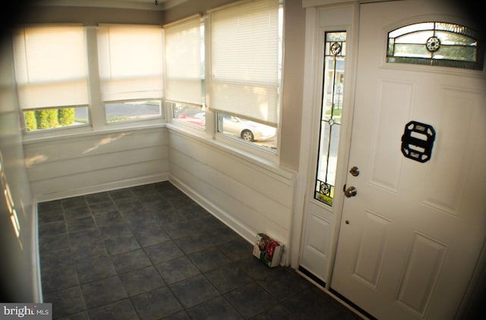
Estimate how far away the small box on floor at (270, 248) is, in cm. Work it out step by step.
Edges: (253, 244), (281, 261)
Real span ≈ 29.6 cm
Span in the image = √((281 − 253)² + (261 − 244)²) = 33 px
Focal length ≈ 350 px
Depth = focal length × real span / span in the image = 350 × 29.6 / 33 = 313.9 cm
